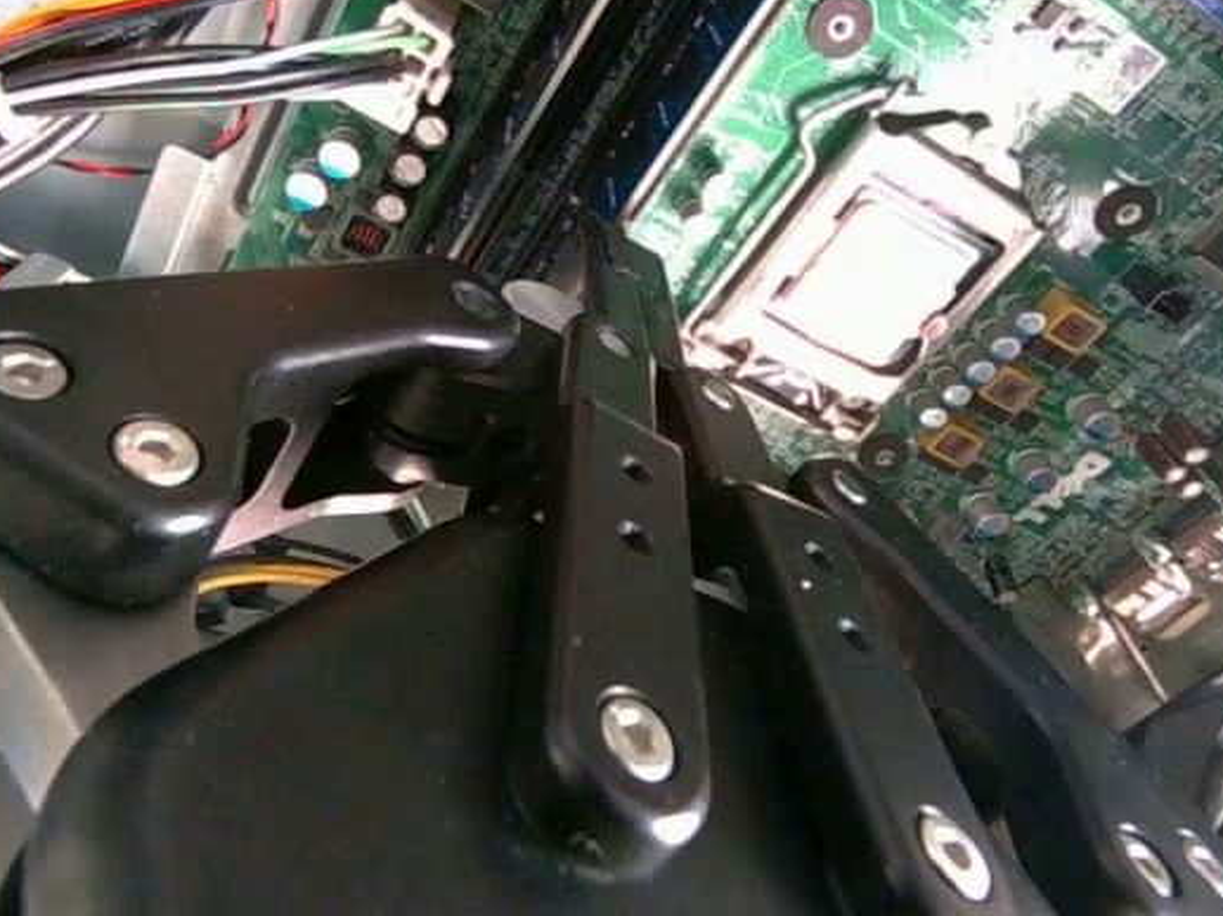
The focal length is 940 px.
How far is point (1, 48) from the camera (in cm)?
12.0
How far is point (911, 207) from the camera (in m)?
0.184
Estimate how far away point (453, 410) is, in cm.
11.3
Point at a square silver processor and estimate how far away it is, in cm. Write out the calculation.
Position in the image: (857, 282)
Edges: (757, 395), (968, 162)
Span in the image = sqrt((968 - 757)^2 + (395 - 162)^2) = 314 px
Physical span ≈ 6.5 cm
Distance = focal length * physical span / span in the image = 940 * 6.5 / 314 = 19.5 cm
